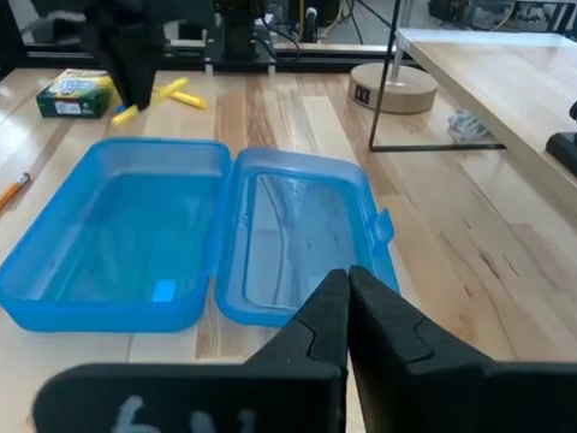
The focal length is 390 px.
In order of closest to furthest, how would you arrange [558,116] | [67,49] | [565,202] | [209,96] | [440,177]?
[565,202], [558,116], [440,177], [209,96], [67,49]

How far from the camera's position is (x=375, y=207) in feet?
1.274

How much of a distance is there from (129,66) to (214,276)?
0.229 m

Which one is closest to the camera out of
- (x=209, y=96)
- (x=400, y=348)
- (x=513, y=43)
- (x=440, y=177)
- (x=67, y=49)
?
(x=400, y=348)

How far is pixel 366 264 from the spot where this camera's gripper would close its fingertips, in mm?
237

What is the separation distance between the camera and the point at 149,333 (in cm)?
28.1

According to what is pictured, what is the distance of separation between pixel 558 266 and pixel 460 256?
0.091 metres

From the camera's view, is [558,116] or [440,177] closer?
[558,116]

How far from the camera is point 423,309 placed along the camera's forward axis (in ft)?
1.001

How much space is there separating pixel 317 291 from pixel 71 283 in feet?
0.950

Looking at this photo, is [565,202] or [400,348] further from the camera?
[565,202]

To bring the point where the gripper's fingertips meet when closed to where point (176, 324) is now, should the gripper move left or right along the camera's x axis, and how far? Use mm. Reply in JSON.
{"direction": "left", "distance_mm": 92}

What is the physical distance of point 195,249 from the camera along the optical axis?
34.7cm

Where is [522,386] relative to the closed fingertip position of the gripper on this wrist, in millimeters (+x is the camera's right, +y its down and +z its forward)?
(5, -4, -75)

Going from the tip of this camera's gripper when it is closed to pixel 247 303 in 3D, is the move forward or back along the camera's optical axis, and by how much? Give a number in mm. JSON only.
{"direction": "forward", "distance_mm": 189}

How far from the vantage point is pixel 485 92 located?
278mm

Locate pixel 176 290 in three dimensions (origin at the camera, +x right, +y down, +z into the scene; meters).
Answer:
(-0.088, 0.058, 0.312)

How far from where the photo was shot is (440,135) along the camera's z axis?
542 millimetres

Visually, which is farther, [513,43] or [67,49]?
[67,49]

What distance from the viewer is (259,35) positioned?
744mm

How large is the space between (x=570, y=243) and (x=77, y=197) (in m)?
0.472

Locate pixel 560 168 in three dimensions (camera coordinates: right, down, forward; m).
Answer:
(0.143, -0.025, 0.198)

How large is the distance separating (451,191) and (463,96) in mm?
170

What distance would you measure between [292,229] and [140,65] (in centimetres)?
22.6

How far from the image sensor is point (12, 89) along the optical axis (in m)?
0.597

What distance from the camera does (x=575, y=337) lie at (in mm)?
288

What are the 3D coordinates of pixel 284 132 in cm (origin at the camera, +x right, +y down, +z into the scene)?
(-0.5, -11.1, 52.6)
